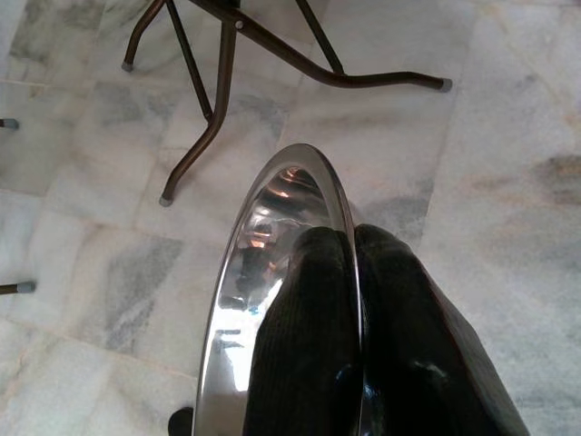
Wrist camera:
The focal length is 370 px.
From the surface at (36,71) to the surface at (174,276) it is 753 mm.
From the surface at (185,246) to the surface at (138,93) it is 426 mm.
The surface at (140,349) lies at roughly 745 mm from the camera.
